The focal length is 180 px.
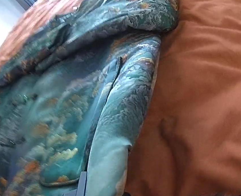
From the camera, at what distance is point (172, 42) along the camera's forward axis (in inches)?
10.38

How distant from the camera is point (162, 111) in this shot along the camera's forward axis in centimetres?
19.9

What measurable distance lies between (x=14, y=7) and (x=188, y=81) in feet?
9.31

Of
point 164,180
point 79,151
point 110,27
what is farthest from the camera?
point 110,27

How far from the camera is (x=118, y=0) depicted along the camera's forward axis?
0.37 m

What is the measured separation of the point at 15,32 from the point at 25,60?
69.9 cm

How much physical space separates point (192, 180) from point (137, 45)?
198 mm

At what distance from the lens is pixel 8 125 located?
29.4 cm

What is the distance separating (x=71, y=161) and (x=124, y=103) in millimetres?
96

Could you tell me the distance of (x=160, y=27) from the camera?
0.913 ft

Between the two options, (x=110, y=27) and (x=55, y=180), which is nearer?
(x=55, y=180)

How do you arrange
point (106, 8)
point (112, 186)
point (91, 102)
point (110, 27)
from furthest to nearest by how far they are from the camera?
point (106, 8)
point (110, 27)
point (91, 102)
point (112, 186)

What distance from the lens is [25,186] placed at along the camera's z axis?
0.19 m

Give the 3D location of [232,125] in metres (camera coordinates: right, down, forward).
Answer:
(0.115, 0.021, 0.152)

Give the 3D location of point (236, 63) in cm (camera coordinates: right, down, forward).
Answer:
(15.3, -5.2, 19.3)

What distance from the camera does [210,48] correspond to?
0.22 metres

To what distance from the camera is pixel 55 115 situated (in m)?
0.24

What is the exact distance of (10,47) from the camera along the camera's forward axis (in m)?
0.72

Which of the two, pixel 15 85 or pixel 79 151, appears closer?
pixel 79 151

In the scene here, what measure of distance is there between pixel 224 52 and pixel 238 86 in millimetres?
59

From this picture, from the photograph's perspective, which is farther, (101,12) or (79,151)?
(101,12)

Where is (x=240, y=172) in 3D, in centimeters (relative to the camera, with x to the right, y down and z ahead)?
(11.2, 6.0, 12.3)

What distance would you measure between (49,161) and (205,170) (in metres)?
0.18
